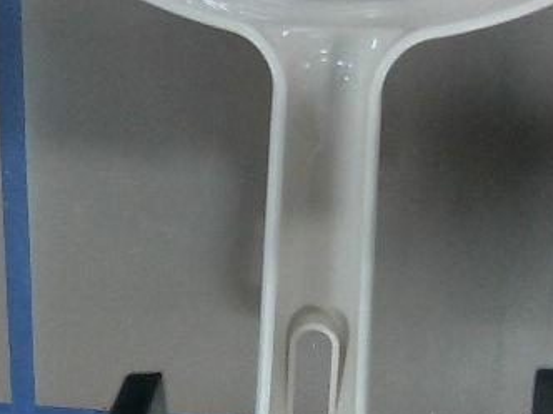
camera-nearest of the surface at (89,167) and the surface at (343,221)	the surface at (343,221)
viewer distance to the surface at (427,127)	282 millimetres
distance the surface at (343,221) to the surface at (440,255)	83 millimetres
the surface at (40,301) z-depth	303 millimetres
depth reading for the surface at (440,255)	291 millimetres
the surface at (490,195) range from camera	286 millimetres
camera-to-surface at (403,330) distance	298 millimetres
